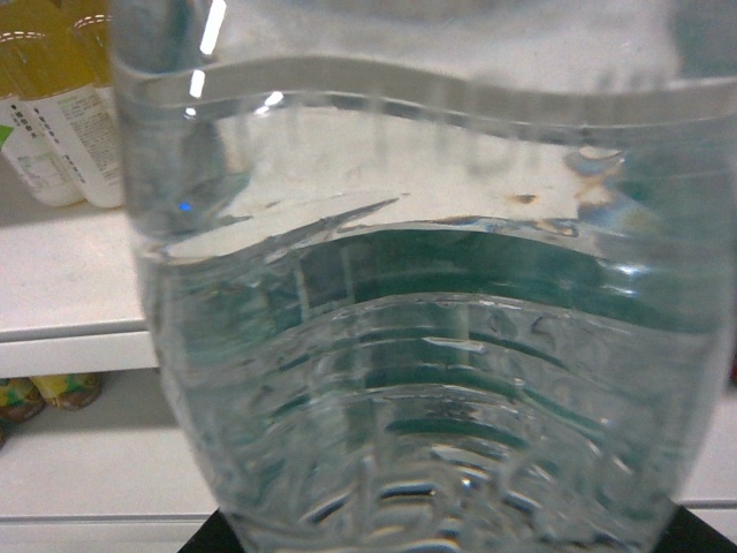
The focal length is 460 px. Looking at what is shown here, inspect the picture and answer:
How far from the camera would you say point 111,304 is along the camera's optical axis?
0.304 meters

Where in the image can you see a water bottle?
(402, 347)

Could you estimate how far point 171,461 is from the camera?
0.547 meters

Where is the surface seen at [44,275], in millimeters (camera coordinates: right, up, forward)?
(-253, 10, 348)

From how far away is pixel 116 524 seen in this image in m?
0.505

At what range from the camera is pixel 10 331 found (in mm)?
304

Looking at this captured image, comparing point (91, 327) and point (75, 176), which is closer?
point (91, 327)

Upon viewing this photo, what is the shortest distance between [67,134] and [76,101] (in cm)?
2.7

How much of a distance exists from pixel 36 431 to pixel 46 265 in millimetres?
386

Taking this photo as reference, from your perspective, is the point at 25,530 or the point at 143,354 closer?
the point at 143,354

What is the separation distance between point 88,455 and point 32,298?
0.338 m

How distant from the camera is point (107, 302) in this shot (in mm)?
306

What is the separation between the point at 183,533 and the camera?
497 mm

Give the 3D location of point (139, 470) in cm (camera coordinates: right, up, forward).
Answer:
(-28.2, -21.6, 54.4)

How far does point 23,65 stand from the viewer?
33.3cm

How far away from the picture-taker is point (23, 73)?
1.102 feet

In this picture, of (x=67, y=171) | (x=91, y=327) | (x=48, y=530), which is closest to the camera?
(x=91, y=327)
